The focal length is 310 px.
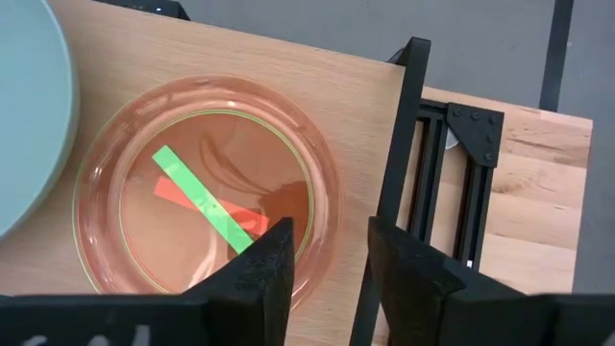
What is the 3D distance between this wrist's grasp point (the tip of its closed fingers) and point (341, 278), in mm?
95

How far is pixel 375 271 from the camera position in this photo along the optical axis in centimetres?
9.8

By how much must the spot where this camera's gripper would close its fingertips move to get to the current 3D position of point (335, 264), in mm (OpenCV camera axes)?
(8, 37, 84)

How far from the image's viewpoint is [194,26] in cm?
20.4

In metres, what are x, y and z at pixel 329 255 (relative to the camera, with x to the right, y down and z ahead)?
(0.015, 0.049, 0.192)

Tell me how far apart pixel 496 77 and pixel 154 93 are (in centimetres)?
146.4

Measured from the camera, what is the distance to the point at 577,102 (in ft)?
4.264

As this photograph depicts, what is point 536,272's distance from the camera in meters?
0.342

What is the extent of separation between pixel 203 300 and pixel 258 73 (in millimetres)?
186

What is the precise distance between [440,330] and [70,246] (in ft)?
0.713

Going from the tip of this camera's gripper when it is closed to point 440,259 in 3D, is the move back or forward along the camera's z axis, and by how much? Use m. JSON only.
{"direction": "back", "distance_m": 0.036}

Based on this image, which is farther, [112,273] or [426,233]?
[426,233]

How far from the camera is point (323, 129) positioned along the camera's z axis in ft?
0.656

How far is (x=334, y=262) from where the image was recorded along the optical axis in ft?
0.634

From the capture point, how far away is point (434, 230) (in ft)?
1.119

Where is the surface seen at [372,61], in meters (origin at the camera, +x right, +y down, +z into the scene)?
(0.044, -0.074, 0.204)

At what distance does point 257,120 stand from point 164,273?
11.0 centimetres

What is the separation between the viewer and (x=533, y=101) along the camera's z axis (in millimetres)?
1293

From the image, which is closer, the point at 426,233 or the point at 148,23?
the point at 148,23

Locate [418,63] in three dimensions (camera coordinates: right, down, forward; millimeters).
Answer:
(63, -62, 173)

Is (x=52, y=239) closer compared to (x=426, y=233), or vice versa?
(x=52, y=239)

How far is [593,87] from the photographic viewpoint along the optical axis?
1306mm

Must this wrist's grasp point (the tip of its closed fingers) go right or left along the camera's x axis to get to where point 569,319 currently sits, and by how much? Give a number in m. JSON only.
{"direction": "right", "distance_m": 0.020}

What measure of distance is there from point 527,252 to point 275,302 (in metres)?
0.379

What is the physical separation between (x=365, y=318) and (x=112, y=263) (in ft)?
0.506
